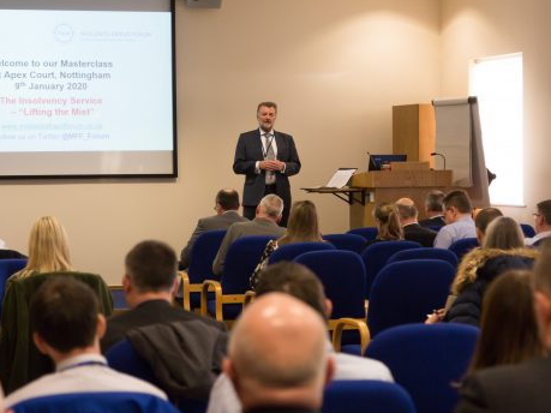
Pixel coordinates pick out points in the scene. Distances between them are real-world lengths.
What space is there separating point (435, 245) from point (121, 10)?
555 centimetres

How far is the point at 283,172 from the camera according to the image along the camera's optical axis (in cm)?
1047

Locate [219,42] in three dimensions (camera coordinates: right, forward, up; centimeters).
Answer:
(-64, 1203, 185)

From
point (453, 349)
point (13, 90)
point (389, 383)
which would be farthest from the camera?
point (13, 90)

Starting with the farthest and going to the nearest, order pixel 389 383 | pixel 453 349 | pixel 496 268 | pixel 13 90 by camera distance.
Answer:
pixel 13 90
pixel 496 268
pixel 453 349
pixel 389 383

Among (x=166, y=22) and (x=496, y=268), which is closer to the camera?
(x=496, y=268)

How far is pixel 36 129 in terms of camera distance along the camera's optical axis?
1145 centimetres

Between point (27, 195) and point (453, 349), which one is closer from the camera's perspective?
point (453, 349)

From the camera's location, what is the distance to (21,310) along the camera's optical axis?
4.73 meters

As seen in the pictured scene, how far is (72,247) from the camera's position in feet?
38.5

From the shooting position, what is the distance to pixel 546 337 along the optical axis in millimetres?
2151

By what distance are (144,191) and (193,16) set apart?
6.66ft

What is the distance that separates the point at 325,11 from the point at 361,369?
9822 millimetres

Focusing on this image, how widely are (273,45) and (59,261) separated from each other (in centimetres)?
749

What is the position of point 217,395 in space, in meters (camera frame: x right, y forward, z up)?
(-0.15, 2.77, -0.49)

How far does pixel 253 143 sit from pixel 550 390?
8652 mm

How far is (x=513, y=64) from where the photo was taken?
38.2ft

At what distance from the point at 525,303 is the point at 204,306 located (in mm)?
4926

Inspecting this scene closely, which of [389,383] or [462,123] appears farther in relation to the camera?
[462,123]

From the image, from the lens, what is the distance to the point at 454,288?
4556 millimetres

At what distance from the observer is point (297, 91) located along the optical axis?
12.4 metres

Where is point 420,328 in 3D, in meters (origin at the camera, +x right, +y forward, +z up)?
(0.47, 3.46, -0.39)

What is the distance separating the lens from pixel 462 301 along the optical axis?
447cm
